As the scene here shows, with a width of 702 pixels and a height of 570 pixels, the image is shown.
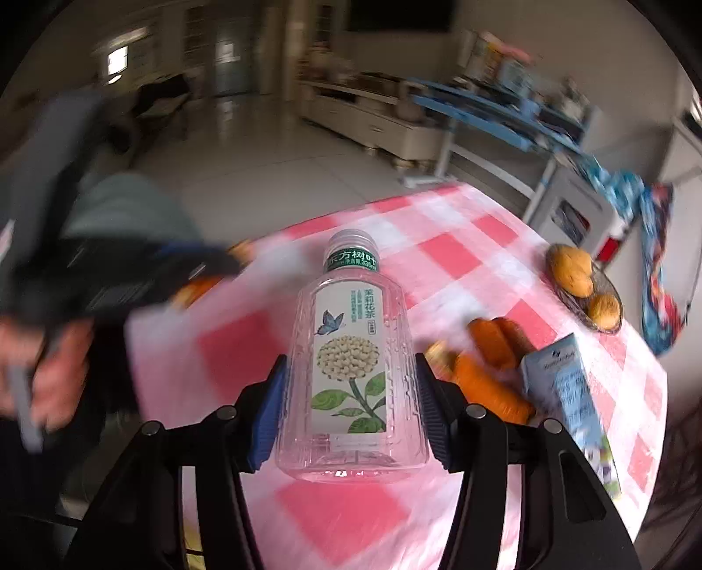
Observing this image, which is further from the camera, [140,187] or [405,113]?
[405,113]

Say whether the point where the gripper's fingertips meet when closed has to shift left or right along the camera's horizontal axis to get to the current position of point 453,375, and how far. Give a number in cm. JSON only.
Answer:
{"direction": "right", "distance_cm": 6.5}

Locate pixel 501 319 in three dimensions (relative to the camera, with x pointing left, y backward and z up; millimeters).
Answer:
(-121, -191, -20)

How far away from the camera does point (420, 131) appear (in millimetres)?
1246

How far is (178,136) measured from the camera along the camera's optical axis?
6.037 ft

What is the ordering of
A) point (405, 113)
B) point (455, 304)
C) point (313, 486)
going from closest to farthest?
point (313, 486) → point (455, 304) → point (405, 113)

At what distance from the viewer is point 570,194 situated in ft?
2.56

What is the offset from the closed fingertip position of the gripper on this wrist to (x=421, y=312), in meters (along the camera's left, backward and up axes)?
(-0.055, -0.080, 0.022)

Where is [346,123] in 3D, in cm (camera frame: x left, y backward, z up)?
(3.1, -164.1, 121.9)

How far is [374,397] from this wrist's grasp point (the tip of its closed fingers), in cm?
4.1

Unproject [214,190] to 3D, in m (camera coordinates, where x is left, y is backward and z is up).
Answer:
(0.686, -1.166, 0.527)

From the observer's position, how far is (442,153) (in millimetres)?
1333

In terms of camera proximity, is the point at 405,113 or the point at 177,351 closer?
the point at 177,351

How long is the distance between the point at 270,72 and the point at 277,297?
15.230ft

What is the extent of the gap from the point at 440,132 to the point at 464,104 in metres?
0.43

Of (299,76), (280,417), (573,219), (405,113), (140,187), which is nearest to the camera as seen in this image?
(280,417)

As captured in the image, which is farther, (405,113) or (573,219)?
(405,113)

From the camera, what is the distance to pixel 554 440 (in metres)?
0.05

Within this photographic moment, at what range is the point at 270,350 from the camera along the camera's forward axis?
16.9 centimetres

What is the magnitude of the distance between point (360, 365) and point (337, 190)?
125.3 centimetres

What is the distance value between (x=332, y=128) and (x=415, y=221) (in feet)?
6.35

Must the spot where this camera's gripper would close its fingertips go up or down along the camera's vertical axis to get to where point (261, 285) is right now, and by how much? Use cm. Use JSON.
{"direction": "up", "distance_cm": 4.4}

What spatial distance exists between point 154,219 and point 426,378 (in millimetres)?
561

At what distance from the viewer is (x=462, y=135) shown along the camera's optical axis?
1.27 m

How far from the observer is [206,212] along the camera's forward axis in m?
1.03

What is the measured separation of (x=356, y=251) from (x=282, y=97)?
13.418 feet

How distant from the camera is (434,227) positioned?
0.29 meters
